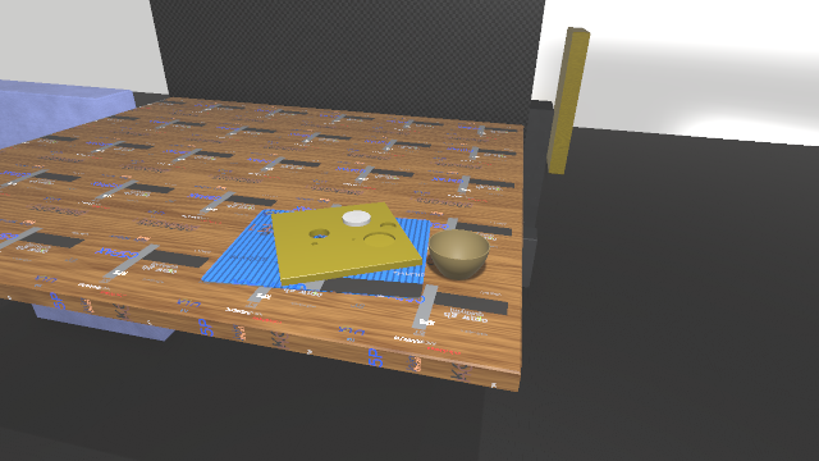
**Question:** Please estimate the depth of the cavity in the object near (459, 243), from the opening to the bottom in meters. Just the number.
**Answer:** 0.039

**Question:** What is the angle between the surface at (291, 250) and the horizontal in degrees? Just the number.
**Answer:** 0

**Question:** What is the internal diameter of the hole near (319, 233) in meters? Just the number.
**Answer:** 0.031

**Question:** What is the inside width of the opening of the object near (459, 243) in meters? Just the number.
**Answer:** 0.078

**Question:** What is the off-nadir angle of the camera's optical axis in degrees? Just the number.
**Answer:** 62

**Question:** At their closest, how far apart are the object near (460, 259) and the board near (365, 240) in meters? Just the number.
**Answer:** 0.016

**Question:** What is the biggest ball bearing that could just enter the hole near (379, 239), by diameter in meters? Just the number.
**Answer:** 0.046

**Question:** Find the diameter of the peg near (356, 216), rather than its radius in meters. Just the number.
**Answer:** 0.043

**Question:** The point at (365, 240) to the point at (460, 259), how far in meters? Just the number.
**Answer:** 0.168

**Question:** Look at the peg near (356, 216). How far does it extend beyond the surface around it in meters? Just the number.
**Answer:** 0.006

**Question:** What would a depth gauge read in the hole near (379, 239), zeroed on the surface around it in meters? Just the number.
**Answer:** 0.004

